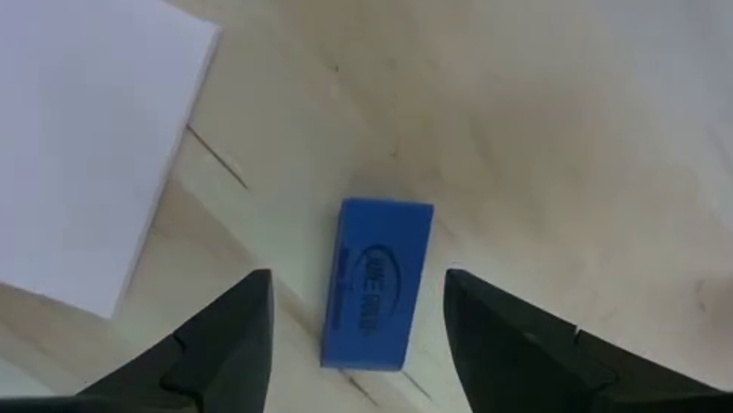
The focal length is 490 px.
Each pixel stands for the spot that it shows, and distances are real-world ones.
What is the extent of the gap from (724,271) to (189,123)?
129 millimetres

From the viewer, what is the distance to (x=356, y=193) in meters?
0.110

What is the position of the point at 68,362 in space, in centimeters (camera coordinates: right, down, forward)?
(-7.8, 4.1, 12.1)

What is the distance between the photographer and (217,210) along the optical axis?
0.358 feet

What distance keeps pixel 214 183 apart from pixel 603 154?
3.39 inches

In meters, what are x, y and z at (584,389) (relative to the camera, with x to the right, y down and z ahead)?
(0.027, 0.023, 0.063)

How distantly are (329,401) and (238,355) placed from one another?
0.068 metres

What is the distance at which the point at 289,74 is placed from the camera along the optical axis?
10.0 centimetres

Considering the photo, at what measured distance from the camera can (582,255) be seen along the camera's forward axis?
11.9cm

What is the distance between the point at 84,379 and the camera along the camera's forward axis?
4.82 inches

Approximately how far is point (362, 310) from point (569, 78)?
6.8 centimetres

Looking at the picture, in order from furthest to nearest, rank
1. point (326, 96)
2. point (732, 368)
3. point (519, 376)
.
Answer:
point (732, 368) → point (326, 96) → point (519, 376)

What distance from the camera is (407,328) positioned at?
4.66 inches

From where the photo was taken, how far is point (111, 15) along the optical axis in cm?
9.1

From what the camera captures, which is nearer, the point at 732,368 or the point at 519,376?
the point at 519,376

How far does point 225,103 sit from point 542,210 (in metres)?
0.075

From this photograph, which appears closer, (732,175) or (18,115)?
(18,115)

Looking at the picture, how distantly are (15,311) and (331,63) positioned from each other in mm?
100

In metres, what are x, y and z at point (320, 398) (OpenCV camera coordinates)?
(-0.012, 0.051, 0.129)

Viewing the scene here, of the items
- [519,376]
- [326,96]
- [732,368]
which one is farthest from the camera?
[732,368]

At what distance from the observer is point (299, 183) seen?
0.355ft

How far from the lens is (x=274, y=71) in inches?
3.92

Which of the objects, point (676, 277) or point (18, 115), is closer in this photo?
point (18, 115)
